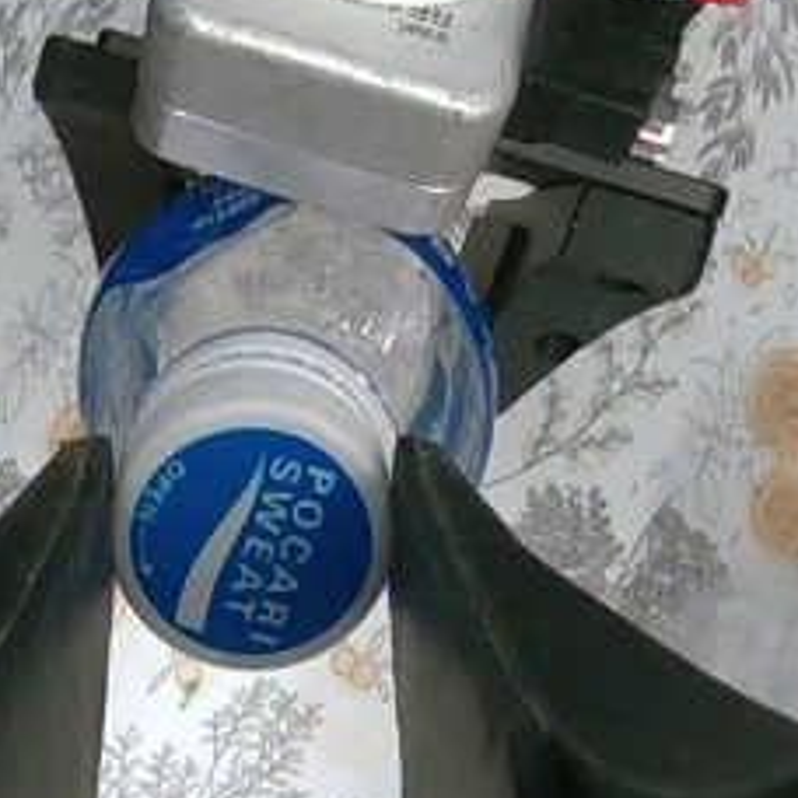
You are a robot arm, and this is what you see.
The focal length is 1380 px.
- Which side edge of the frame is the blue-white cap located at (257, 456) closest to: right or left?
- Left.
- Which image direction, left or right, takes a centred tool toward the bottle located at (274, 337)?
- Left.
